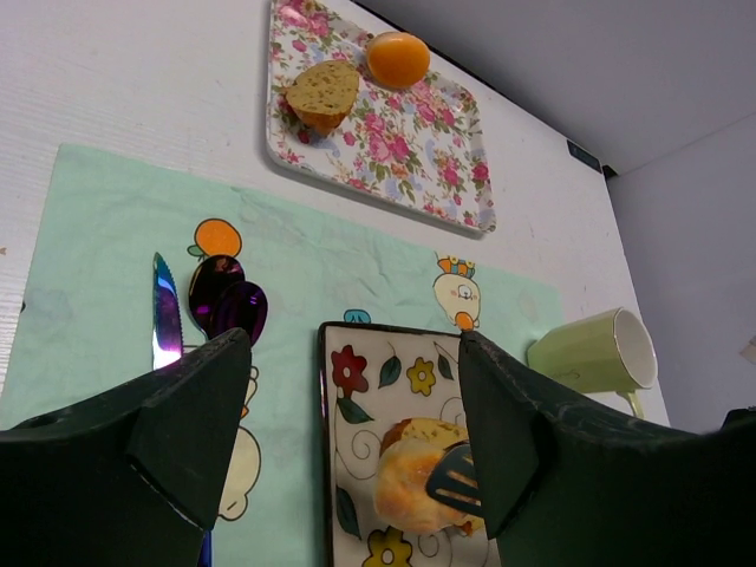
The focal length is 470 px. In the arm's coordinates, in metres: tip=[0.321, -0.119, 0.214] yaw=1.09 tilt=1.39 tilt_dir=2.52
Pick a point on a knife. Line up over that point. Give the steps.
Knife: at (167, 313)
Spot straight below the gripper: (169, 424)
Offset right in the image ≈ -0.016 m
Offset up in the image ≈ 0.070 m
Image right, in the arm's axes = (cos(yaw), sin(yaw)) = (cos(1.09), sin(1.09)) = (0.462, 0.887)
Image up, in the arm's axes = (-sin(yaw), cos(yaw)) = (-0.887, 0.462)
Move = offset right × image right + offset up × image up = -0.016 × (0.462, 0.887) + 0.070 × (-0.887, 0.462) = (-0.069, 0.018) m
Goal = tip + move = (0.321, -0.119) + (-0.069, 0.018) = (0.252, -0.101) m
Distance to move = √((-0.069)² + 0.018²) = 0.071 m
Already lined up (within 0.02 m)? 0.071 ≥ 0.02, so no
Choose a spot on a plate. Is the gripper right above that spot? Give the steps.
Plate: at (408, 150)
Spot straight below the gripper: (169, 424)
Offset right in the image ≈ 0.191 m
Offset up in the image ≈ 0.316 m
Image right, in the arm's axes = (cos(yaw), sin(yaw)) = (cos(1.09), sin(1.09)) = (0.462, 0.887)
Image up, in the arm's axes = (-sin(yaw), cos(yaw)) = (-0.887, 0.462)
Move = offset right × image right + offset up × image up = 0.191 × (0.462, 0.887) + 0.316 × (-0.887, 0.462) = (-0.192, 0.315) m
Goal = tip + move = (0.321, -0.119) + (-0.192, 0.315) = (0.129, 0.196) m
Distance to move = √((-0.192)² + 0.315²) = 0.369 m
Lined up (within 0.02 m)? 0.369 ≥ 0.02, so no
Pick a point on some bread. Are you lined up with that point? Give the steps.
Bread: at (321, 95)
Spot straight below the gripper: (169, 424)
Offset right in the image ≈ 0.062 m
Offset up in the image ≈ 0.290 m
Image right, in the arm's axes = (cos(yaw), sin(yaw)) = (cos(1.09), sin(1.09)) = (0.462, 0.887)
Image up, in the arm's axes = (-sin(yaw), cos(yaw)) = (-0.887, 0.462)
Move = offset right × image right + offset up × image up = 0.062 × (0.462, 0.887) + 0.290 × (-0.887, 0.462) = (-0.229, 0.189) m
Goal = tip + move = (0.321, -0.119) + (-0.229, 0.189) = (0.092, 0.070) m
Distance to move = √((-0.229)² + 0.189²) = 0.297 m
Lined up (within 0.02 m)? 0.297 ≥ 0.02, so no
